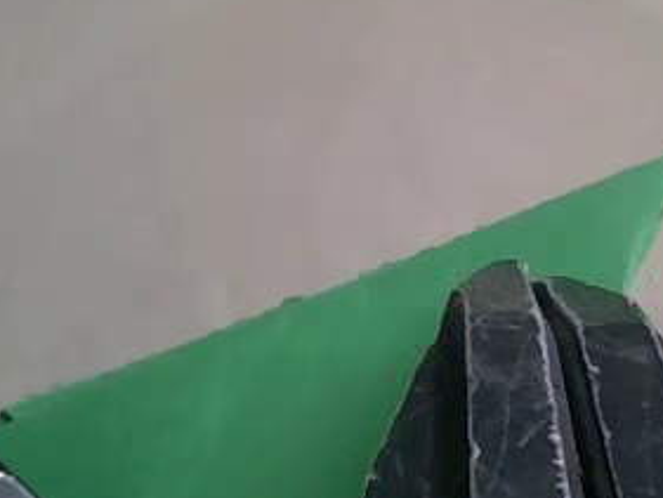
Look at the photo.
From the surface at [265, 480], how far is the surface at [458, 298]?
around 4.1 centimeters

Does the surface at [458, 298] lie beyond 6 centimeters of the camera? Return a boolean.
true

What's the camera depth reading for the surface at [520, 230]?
around 12.0 centimeters

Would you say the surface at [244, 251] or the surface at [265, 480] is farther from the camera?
the surface at [244, 251]

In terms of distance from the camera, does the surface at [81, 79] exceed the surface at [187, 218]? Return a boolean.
true

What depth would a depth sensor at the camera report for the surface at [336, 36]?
around 15.5 centimeters

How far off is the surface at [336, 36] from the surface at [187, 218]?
around 3.9 centimeters

